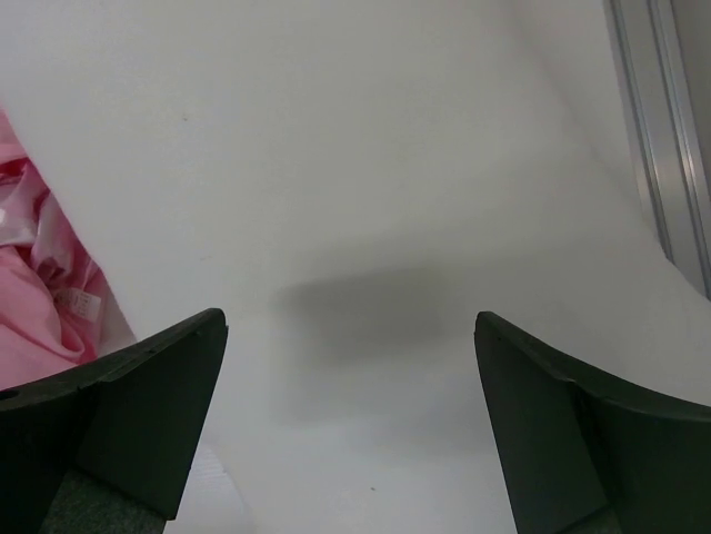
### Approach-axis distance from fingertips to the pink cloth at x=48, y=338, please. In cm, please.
Roughly 7.4 centimeters

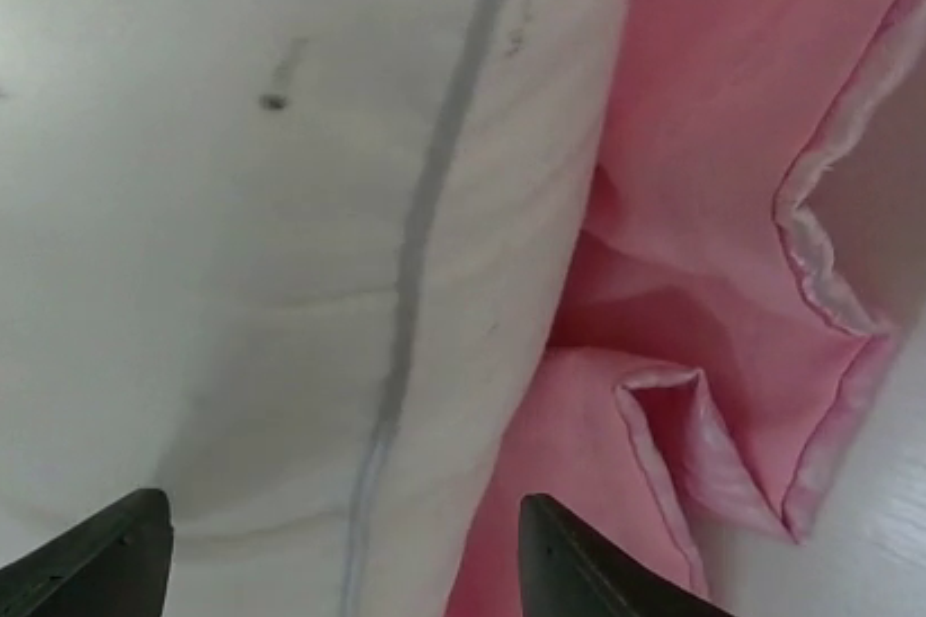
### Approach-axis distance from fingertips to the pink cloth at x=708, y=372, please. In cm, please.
Roughly 5.5 centimeters

